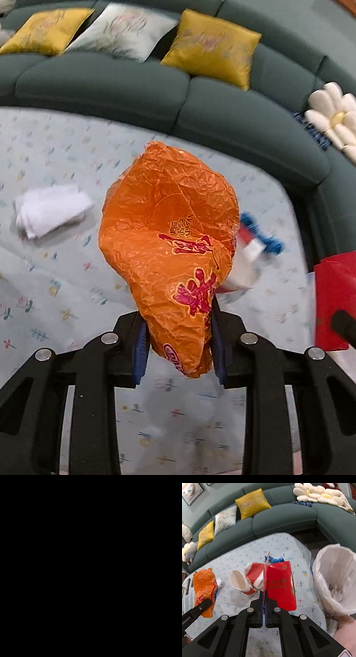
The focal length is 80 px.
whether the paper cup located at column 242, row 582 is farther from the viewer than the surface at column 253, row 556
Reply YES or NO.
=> NO
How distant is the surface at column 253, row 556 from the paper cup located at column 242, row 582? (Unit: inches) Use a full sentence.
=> The distance of the paper cup located at column 242, row 582 from the surface at column 253, row 556 is about 7.5 inches.
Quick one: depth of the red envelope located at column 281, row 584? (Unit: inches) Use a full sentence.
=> In camera coordinates, the red envelope located at column 281, row 584 has a depth of 5.5 inches.
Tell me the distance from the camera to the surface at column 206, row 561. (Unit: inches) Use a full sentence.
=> The photo places the surface at column 206, row 561 at a depth of 36.5 inches.
